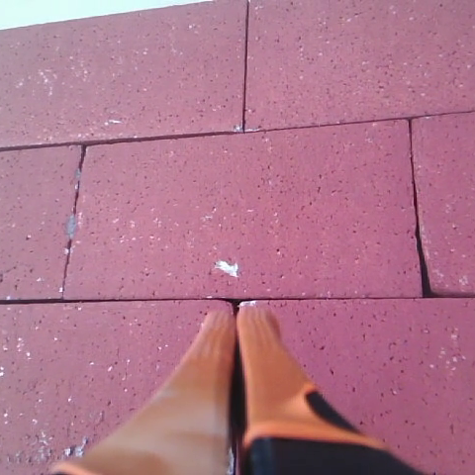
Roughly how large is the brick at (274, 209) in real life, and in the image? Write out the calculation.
Physical size ≈ 23.2 cm
Endpoints: (78, 211), (413, 209)
Apparent size = √((413 - 78)² + (211 - 209)²) = 335 px
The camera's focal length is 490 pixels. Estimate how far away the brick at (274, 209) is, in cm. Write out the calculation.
Distance from the camera = focal length · physical size / apparent size = 490 · 23.2 / 335 = 33.9 cm
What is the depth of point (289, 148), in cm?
33.6
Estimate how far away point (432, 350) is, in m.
0.28
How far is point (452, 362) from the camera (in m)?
0.27
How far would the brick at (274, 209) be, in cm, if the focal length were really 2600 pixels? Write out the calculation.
Distance from the camera = focal length · physical size / apparent size = 2600 · 23.2 / 335 = 180.1 cm
